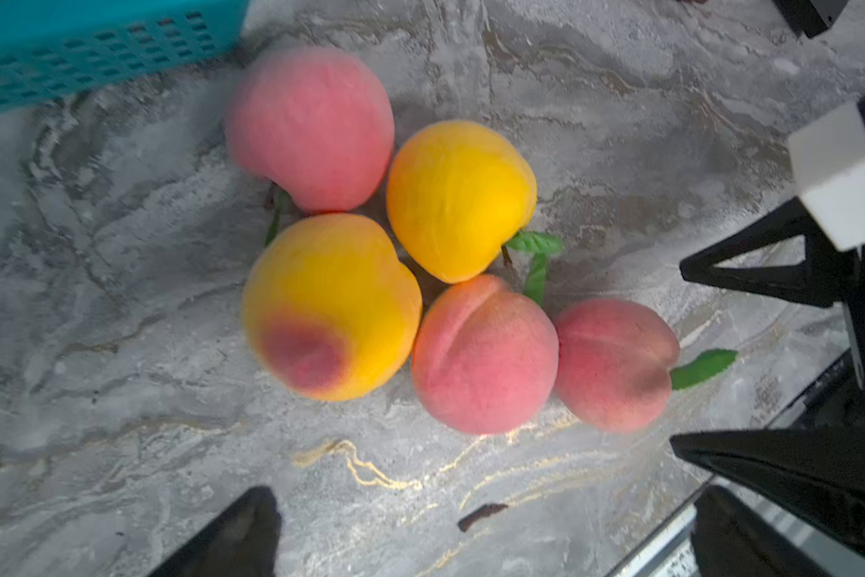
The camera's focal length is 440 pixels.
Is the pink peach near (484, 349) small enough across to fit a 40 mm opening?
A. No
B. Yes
A
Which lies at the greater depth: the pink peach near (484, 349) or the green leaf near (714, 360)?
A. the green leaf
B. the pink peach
A
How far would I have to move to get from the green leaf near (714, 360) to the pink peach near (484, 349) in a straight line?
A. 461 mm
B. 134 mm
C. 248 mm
B
